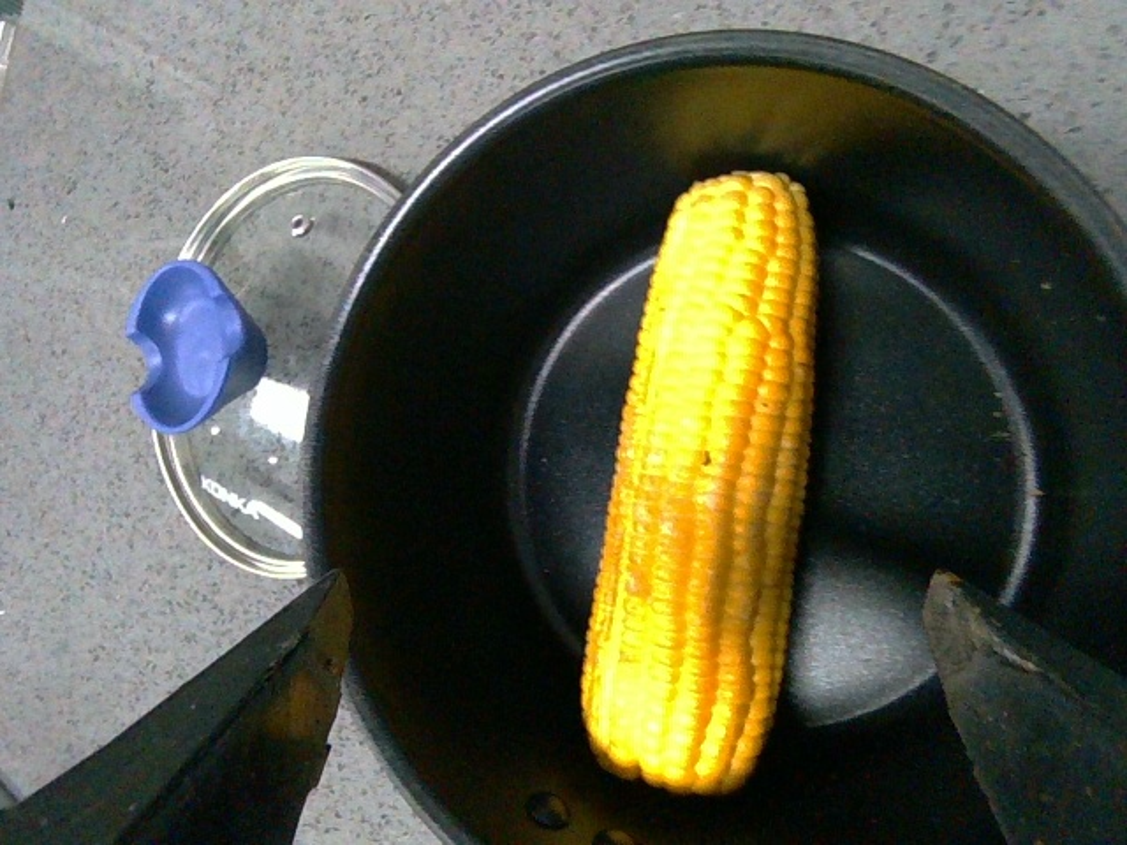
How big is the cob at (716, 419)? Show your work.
Actual size ≈ 15.3 cm
Edge pixels: (667, 788), (749, 172)
Size in pixels = √((749 - 667)² + (788 - 172)²) = 621 px
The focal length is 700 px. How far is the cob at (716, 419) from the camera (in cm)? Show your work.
Depth = focal length · actual size / size in pixels = 700 · 15.3 / 621 = 17.2 cm
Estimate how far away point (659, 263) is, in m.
0.186
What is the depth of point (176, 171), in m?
0.343
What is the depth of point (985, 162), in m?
0.119
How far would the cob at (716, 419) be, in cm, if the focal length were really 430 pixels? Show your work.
Depth = focal length · actual size / size in pixels = 430 · 15.3 / 621 = 10.6 cm
